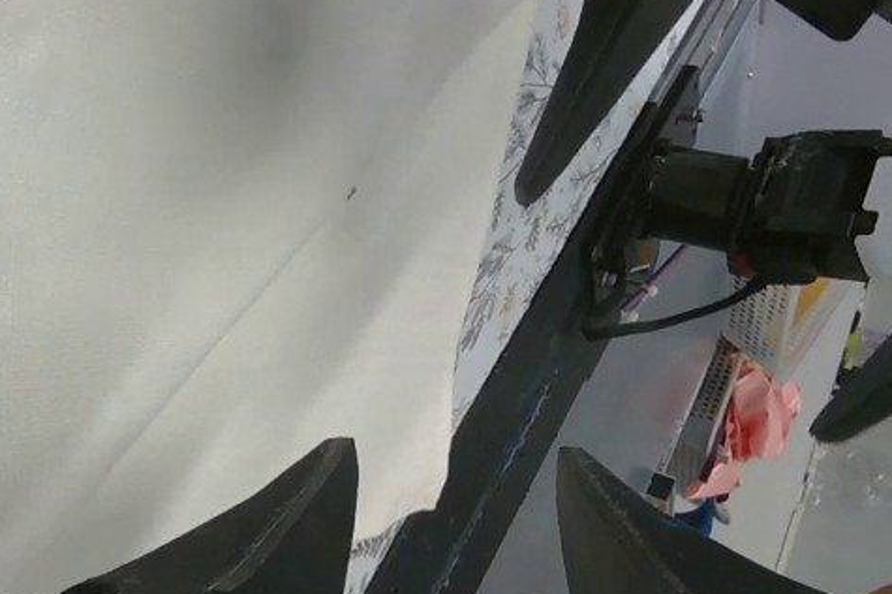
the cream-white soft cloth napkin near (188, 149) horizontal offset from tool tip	0.064 m left
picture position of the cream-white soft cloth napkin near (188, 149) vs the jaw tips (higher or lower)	higher
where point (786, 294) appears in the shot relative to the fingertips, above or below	above
